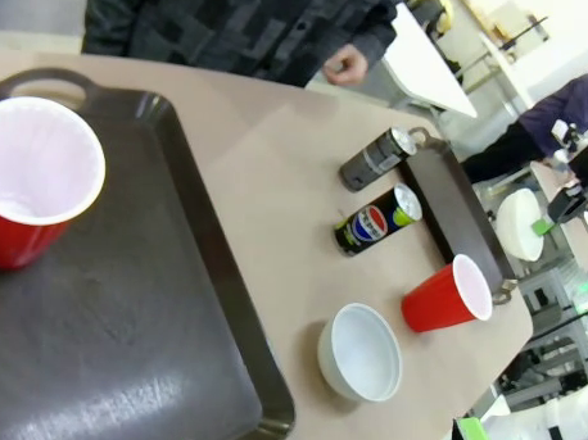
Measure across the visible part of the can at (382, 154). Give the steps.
True size: about 13.4 cm
Opposite edges: (342, 181), (410, 136)
Size in pixels = sqrt((410 - 342)^2 + (181 - 136)^2) = 82 px
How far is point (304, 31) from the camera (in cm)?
63.0
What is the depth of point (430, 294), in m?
0.666
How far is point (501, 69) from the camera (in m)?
3.841
